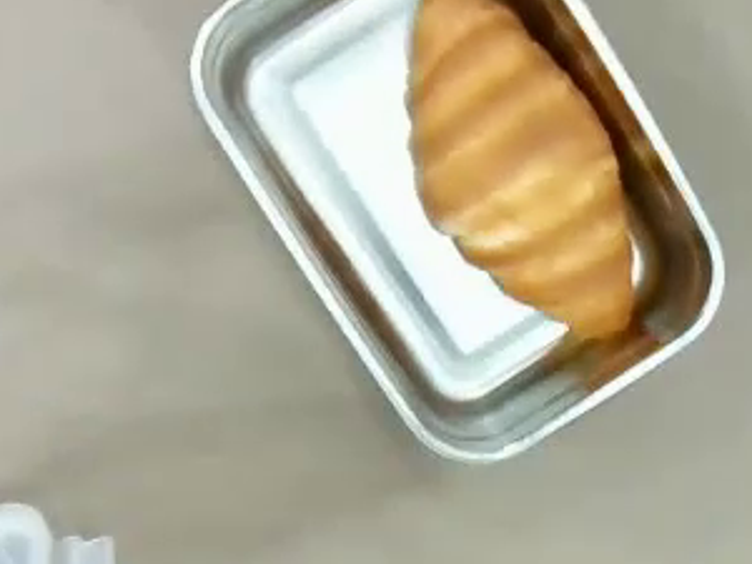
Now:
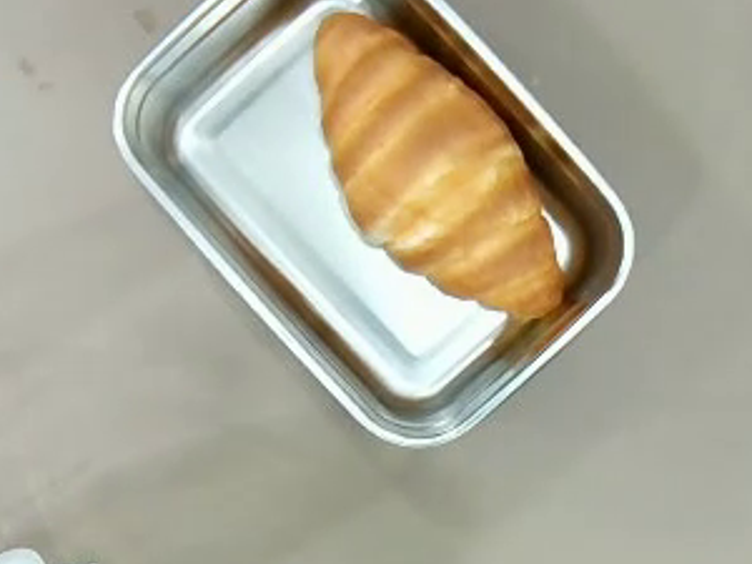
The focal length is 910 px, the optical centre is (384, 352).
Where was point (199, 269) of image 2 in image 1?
[250, 226]
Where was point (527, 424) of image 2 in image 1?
[567, 440]
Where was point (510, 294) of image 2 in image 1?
[579, 312]
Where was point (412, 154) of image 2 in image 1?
[511, 151]
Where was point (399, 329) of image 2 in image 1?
[450, 322]
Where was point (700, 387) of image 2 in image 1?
[742, 427]
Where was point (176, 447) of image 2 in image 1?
[197, 411]
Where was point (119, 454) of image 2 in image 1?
[133, 410]
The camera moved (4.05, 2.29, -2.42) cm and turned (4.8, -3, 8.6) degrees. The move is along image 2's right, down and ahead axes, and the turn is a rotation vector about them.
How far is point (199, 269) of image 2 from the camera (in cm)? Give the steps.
In image 1: (250, 226)
Lens distortion: small
With the camera's turn undone = (250, 226) rotated by (-4.8, 3, -8.6) degrees = (288, 321)
Parallax in x = 288 - 199 = 89 px
Pixels from centre = 288 - 384 = -96 px
Depth = (focal length · move right - pixels from centre · move ahead) / parallax = (910 · 4.05 - (-96) · (-2.42)) / 89 = (3685.5 - 232.32) / 89 = 3453.18 / 89 = 38.8 cm
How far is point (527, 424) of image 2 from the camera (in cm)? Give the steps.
In image 1: (567, 440)
Lens distortion: small
With the camera's turn undone = (567, 440) rotated by (-4.8, 3, -8.6) degrees = (636, 486)
Parallax in x = 636 - 527 = 109 px
Pixels from centre = 636 - 384 = 252 px
Depth = (focal length · move right - pixels from centre · move ahead) / parallax = (910 · 4.05 - 252 · (-2.42)) / 109 = (3685.5 - (-609.84)) / 109 = 4295.34 / 109 = 39.4 cm
